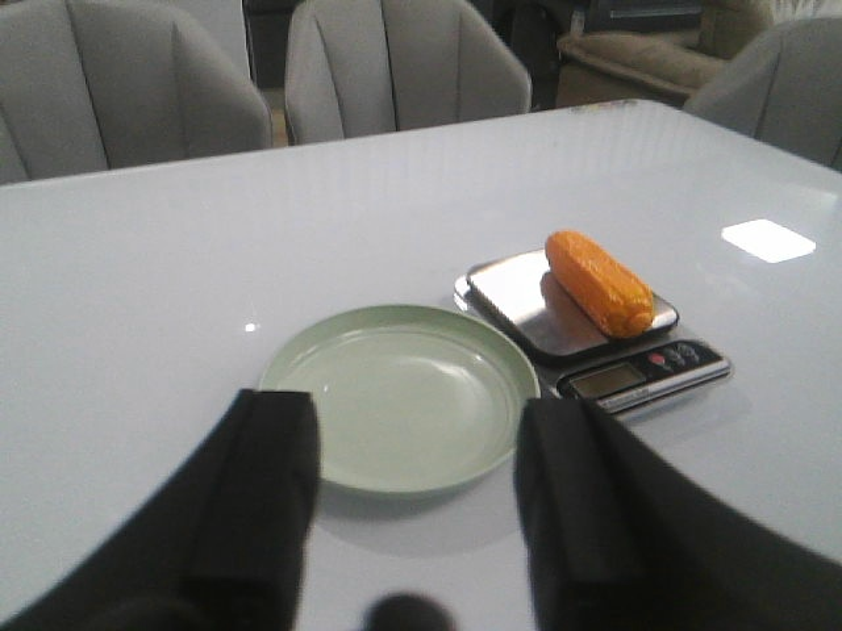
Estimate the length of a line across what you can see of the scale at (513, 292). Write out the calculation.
Physical size ≈ 21.4 cm
Edges: (455, 286), (703, 384)
Apparent size = √((703 − 455)² + (384 − 286)²) = 267 px
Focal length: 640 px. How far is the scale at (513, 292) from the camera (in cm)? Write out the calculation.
Distance from the camera = focal length × physical size ÷ apparent size = 640 × 21.4 ÷ 267 = 51.3 cm
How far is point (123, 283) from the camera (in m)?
0.614
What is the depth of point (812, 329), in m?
0.575
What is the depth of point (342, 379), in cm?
49.0
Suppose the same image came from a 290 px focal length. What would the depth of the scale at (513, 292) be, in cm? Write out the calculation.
Distance from the camera = focal length × physical size ÷ apparent size = 290 × 21.4 ÷ 267 = 23.2 cm
